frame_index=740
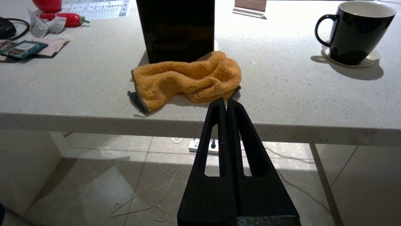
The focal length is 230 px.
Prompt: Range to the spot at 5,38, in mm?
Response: 577

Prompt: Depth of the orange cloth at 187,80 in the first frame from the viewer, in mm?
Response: 358

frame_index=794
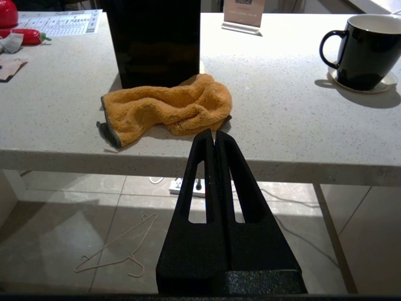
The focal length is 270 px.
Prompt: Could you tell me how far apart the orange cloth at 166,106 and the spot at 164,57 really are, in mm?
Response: 103

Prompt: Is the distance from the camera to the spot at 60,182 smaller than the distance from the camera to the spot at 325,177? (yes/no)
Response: No

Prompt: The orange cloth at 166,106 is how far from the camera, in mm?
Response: 359

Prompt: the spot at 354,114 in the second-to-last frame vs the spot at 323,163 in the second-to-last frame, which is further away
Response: spot at 323,163 in the second-to-last frame

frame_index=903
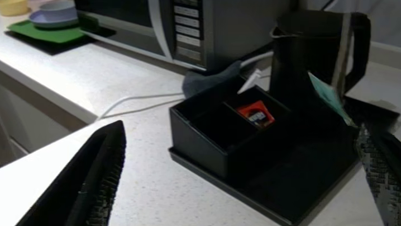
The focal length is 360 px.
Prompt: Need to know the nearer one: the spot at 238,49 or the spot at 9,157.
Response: spot at 238,49

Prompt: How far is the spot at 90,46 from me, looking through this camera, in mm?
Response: 1025

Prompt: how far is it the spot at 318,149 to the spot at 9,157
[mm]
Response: 1310

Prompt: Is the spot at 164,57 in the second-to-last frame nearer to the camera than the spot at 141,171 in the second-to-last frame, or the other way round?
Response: spot at 141,171 in the second-to-last frame

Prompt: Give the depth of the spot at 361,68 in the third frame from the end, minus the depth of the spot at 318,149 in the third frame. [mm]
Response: -136

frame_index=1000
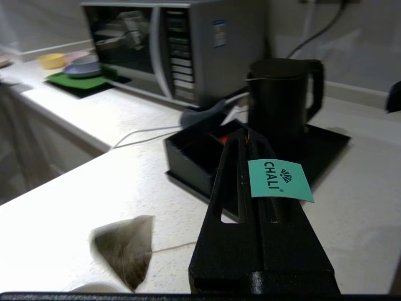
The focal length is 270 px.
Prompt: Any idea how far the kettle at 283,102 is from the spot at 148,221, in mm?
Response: 320

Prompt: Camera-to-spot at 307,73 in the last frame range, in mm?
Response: 489

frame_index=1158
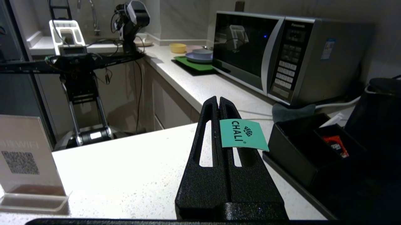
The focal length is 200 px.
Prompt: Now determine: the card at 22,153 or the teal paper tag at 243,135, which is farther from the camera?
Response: card

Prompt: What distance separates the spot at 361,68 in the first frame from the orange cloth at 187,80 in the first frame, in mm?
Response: 353

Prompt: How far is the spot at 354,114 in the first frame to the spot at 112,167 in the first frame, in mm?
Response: 1419

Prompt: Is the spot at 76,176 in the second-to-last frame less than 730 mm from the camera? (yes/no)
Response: Yes

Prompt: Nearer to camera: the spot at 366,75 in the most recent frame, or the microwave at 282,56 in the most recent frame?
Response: microwave at 282,56 in the most recent frame

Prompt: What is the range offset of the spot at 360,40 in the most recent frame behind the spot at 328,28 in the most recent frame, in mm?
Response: 102

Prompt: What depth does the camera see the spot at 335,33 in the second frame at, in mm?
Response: 447

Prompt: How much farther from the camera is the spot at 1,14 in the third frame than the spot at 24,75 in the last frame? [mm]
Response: 217

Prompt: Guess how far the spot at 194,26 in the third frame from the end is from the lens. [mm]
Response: 741

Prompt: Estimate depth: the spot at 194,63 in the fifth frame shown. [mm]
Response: 1045

